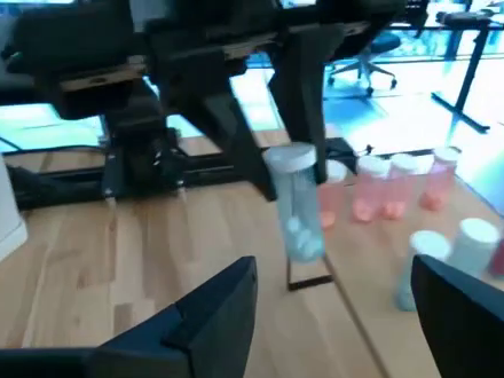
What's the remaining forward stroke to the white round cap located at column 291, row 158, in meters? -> 0.087 meters
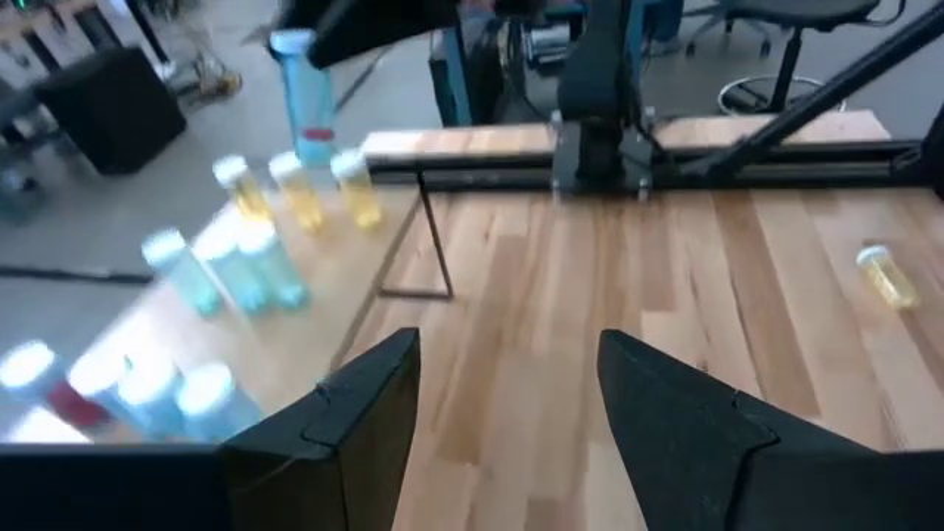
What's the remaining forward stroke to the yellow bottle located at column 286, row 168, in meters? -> 0.281 meters
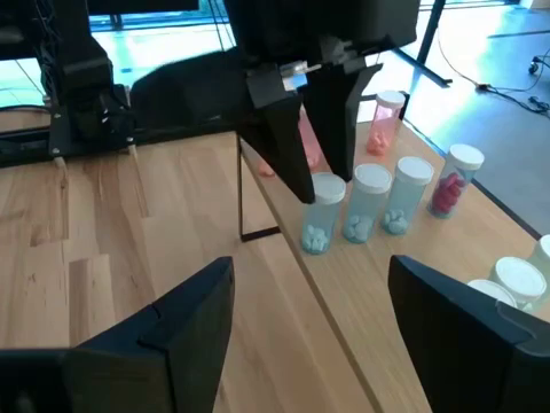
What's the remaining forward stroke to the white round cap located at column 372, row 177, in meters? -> 0.158 meters
